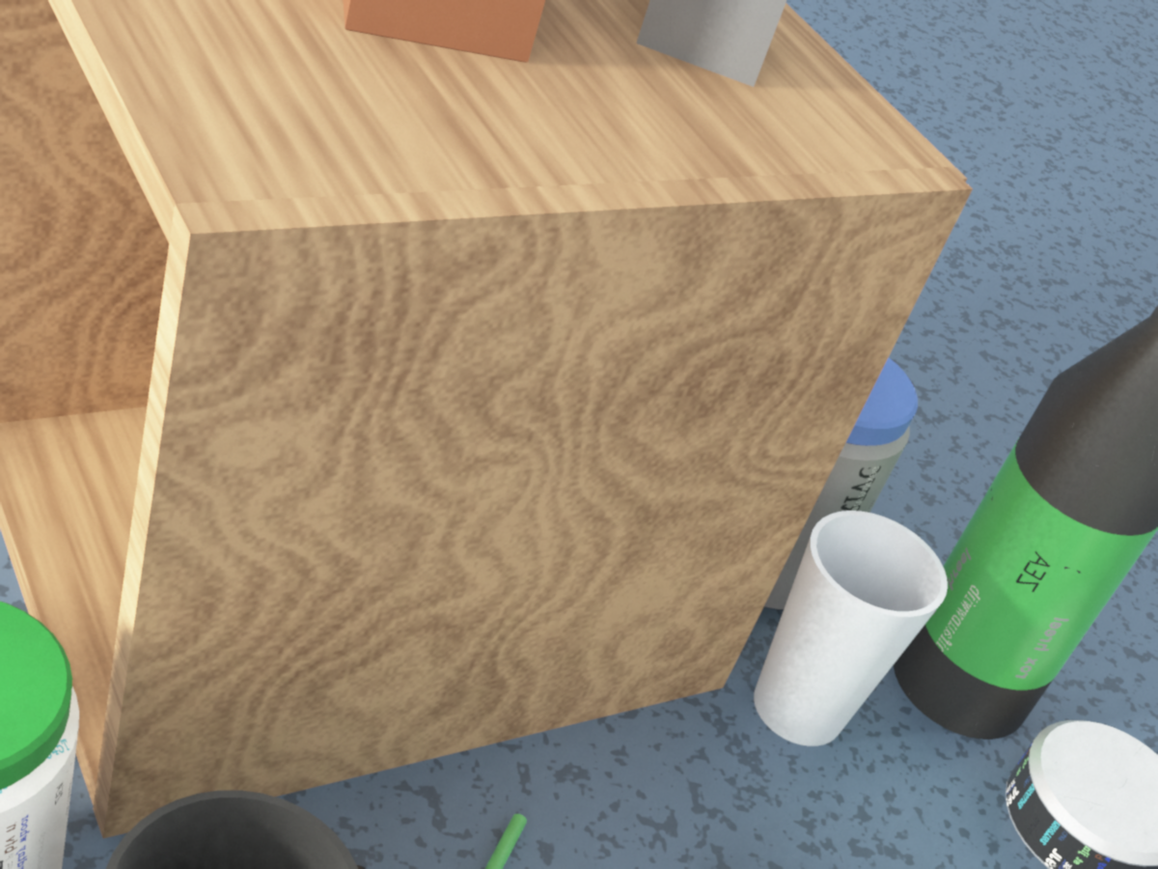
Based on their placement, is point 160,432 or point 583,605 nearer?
point 160,432

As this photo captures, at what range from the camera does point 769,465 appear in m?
0.69

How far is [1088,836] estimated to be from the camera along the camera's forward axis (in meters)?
0.76

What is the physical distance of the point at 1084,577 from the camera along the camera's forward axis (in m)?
0.76

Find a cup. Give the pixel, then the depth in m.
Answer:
(842,630), 0.739 m

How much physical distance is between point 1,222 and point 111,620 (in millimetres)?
182

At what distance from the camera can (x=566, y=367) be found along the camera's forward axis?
589mm

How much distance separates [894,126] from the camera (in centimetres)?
65.1

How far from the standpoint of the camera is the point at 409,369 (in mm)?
552

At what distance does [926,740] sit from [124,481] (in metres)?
0.42

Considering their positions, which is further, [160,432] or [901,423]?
[901,423]

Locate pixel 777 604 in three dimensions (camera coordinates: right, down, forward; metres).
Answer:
(0.104, 0.090, 0.857)

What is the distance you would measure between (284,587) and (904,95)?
95.4 cm

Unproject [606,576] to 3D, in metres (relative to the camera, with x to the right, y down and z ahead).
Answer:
(0.012, 0.061, 0.696)

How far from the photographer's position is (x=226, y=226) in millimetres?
478

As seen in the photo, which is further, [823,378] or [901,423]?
[901,423]

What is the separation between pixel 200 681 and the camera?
61.6 centimetres

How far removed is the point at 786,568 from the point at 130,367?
1.138ft
